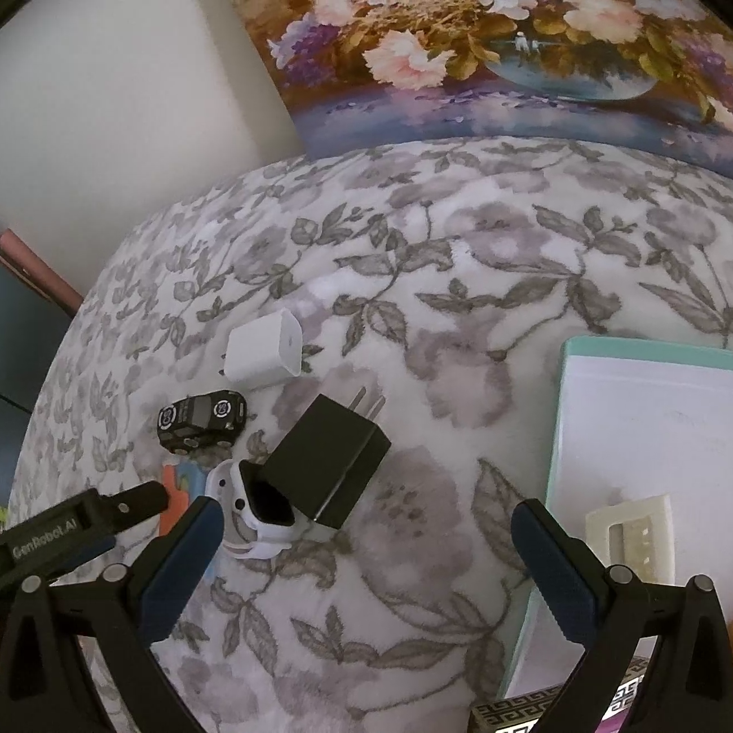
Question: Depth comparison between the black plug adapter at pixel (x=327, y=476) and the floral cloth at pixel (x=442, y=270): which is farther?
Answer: the floral cloth

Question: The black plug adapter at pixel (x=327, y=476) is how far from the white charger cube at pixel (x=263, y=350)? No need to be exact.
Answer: 89 millimeters

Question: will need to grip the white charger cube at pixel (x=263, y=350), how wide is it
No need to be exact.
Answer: 53 millimeters

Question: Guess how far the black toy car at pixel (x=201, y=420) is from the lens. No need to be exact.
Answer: 199 millimeters

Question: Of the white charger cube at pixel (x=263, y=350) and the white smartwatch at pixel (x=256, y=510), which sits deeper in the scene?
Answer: the white charger cube

